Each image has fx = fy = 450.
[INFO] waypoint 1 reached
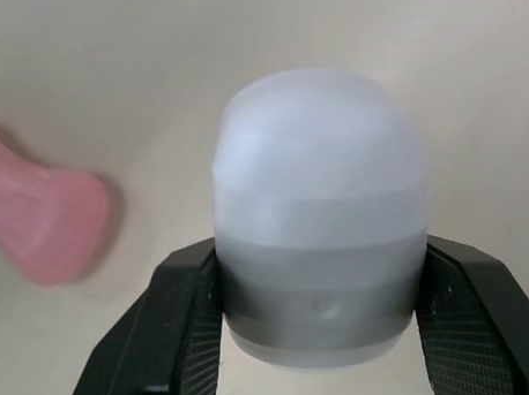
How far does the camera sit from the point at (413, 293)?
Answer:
about 84 mm
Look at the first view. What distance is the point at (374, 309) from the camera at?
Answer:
about 79 mm
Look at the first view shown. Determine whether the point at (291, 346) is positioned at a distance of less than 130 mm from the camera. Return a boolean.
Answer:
true
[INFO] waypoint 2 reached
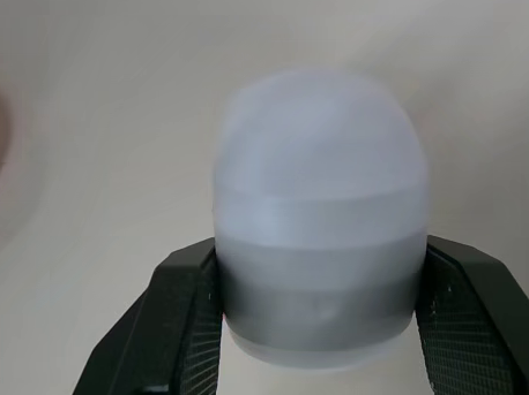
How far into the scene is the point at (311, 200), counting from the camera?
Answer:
about 75 mm
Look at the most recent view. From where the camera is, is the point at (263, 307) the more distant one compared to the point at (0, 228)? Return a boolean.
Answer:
false
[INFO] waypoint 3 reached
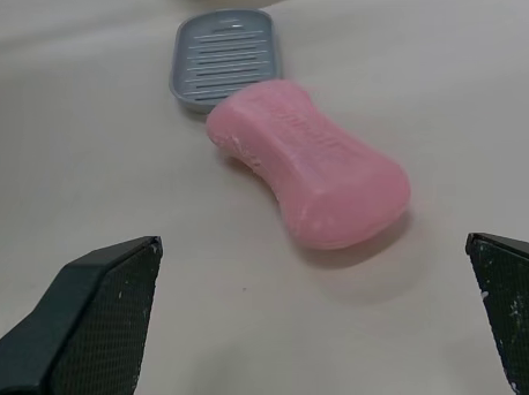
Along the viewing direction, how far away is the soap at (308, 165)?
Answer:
about 157 mm
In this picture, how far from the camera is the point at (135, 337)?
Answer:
about 86 mm
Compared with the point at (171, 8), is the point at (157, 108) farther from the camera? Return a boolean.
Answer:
false
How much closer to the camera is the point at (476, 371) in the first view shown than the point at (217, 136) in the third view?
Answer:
121 mm
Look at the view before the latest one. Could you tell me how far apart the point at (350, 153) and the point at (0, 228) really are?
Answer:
about 121 mm
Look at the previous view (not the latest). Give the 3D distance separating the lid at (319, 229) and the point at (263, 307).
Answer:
about 17 mm
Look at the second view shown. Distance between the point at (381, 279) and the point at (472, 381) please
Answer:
about 21 mm
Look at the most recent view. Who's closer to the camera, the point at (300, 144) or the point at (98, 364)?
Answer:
the point at (98, 364)
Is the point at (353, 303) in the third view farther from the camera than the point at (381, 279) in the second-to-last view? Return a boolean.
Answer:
true
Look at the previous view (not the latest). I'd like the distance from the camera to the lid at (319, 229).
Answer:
about 75 mm
